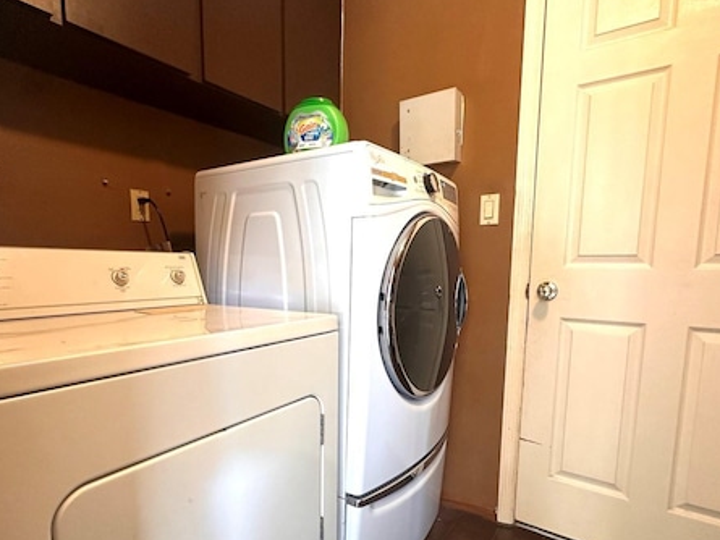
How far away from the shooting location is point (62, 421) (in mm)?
480

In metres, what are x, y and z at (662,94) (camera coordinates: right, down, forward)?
(0.92, -0.52, 1.44)

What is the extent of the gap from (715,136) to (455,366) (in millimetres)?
1080

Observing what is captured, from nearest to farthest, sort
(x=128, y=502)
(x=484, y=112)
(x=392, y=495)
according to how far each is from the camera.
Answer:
(x=128, y=502)
(x=392, y=495)
(x=484, y=112)

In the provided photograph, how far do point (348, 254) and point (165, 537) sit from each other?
724 millimetres

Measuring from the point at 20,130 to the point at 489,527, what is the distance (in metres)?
2.12

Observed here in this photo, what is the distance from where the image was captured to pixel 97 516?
1.68ft

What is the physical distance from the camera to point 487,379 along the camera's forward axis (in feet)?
5.52

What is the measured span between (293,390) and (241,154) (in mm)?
1348

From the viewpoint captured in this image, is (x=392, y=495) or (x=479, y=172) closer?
(x=392, y=495)

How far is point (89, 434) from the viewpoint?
507 mm

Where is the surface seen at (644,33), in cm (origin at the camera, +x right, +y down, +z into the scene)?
(87, -72, 147)

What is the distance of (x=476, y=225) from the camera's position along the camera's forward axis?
5.69 feet

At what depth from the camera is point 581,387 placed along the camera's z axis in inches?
59.9

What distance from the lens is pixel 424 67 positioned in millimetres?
1870

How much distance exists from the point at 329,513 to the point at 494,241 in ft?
3.84

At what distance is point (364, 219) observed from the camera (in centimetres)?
108

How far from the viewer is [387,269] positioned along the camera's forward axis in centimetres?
112

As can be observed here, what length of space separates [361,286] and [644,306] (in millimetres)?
981

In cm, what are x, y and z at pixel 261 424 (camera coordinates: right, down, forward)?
(-19, 30, 76)

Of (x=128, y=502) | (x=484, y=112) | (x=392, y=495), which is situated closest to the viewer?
(x=128, y=502)

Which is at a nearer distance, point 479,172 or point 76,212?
point 76,212

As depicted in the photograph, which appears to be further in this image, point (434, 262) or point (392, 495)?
point (434, 262)
